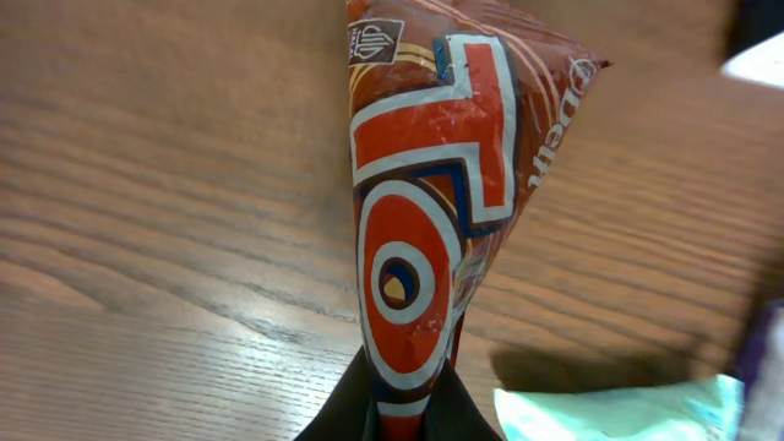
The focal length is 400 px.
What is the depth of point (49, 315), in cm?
18.7
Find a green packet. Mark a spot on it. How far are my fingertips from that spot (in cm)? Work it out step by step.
Where the fingertips would meet: pixel (391, 362), depth ≈ 9.5 cm
Green packet: pixel (687, 410), depth ≈ 19.2 cm
Ahead = object depth - fingertip depth = 19.2 - 9.5 = 9.7 cm
Right of the fingertips ≈ 14.3 cm
Down from the fingertips ≈ 5.9 cm
Straight-line distance = √(ahead² + right² + down²) = √(9.7² + 14.3² + 5.9²) = 18.3 cm
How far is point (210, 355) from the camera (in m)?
0.20
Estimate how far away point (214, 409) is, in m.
0.20
